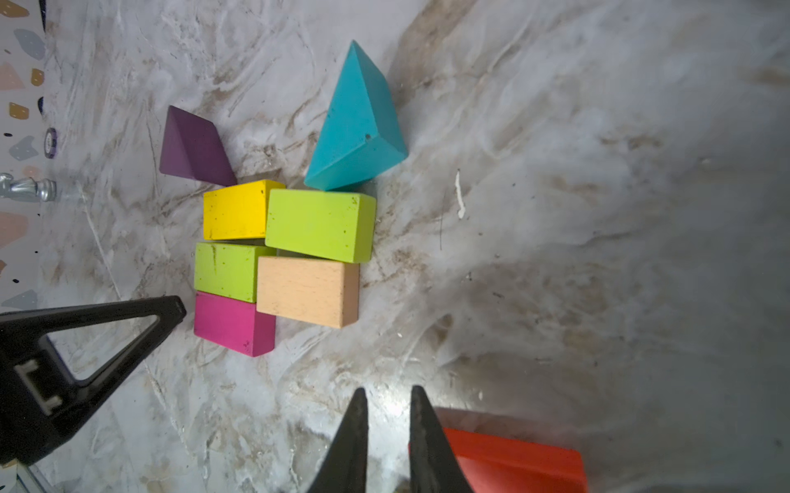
Q: The green brick at x=317, y=223: lateral and vertical shift needed to align the TCP? Use millimeters.
A: Left 36 millimeters and up 37 millimeters.
Q: how far in front of the tool tip is the green brick at x=317, y=223, along the approach
Use millimeters.
A: 61 millimeters.
